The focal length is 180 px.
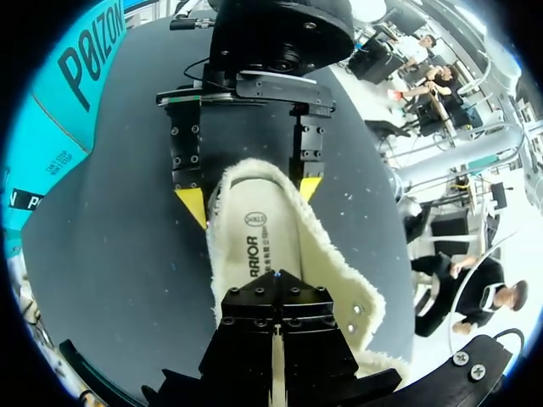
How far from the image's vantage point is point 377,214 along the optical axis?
233mm

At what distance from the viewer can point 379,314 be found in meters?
0.082

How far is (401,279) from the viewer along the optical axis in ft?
0.792

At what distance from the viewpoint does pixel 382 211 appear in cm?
23.8

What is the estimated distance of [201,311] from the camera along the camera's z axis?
14.0 cm

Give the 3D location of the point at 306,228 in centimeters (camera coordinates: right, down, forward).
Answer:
(2.1, 1.4, 12.7)

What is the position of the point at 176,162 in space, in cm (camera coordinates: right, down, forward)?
(-6.7, -3.1, 10.2)

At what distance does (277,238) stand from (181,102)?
125mm

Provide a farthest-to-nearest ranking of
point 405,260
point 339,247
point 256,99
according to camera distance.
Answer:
point 405,260 > point 339,247 > point 256,99

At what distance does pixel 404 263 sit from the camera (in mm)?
248

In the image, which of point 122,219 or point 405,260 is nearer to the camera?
point 122,219

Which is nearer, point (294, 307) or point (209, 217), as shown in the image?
point (294, 307)

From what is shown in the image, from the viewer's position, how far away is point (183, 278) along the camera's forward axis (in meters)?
0.141

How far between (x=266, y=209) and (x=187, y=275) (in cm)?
9.6

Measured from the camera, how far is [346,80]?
1434 mm

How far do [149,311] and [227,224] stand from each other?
125 mm

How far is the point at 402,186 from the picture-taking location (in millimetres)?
848

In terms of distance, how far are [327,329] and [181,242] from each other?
13.8cm

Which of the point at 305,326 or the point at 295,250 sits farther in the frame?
the point at 295,250

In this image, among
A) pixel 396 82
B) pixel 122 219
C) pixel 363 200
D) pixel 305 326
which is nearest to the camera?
pixel 305 326

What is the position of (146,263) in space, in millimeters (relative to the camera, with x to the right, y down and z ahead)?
(-122, 51, 129)

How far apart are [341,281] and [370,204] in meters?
0.166

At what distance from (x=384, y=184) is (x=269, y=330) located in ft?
0.894
